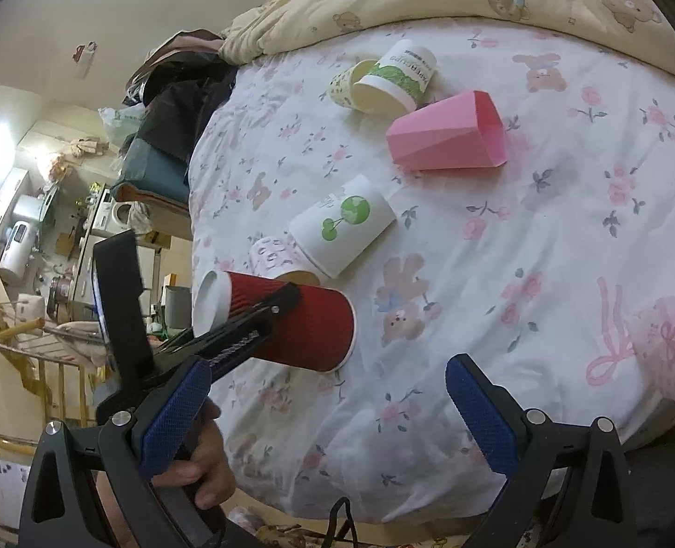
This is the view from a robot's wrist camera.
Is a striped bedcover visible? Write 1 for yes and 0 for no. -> 0
Depth of the floral sheet at column 548, row 255 from the viewer? No need to be exact. Tell me briefly. -> 16 centimetres.
Please tell me the depth of point column 362, row 275 as seen from the camera. No need to be exact. Tell me briefly. -> Roughly 27 centimetres.
